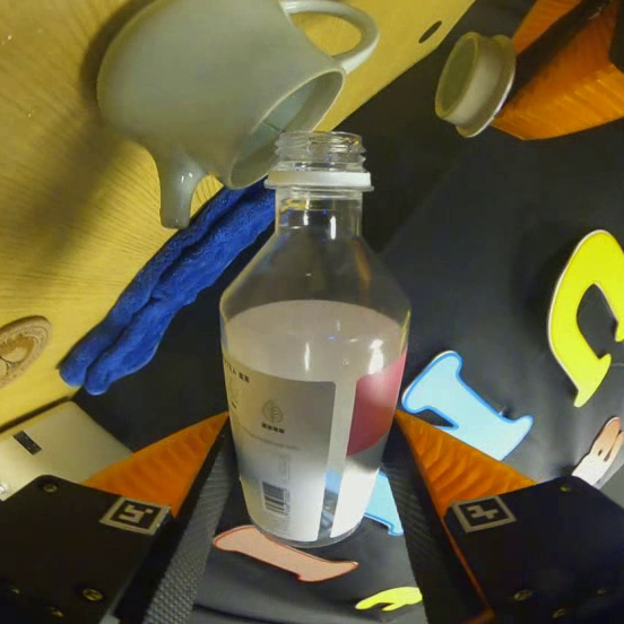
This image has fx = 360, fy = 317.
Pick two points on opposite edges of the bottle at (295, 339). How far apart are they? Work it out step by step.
Physical size ≈ 4.9 cm
Edges: (222, 339), (406, 339)
Size in the image = 406 - 222 = 184 px
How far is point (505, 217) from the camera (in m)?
0.491
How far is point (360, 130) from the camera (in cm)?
49.7
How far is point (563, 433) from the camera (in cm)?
52.1
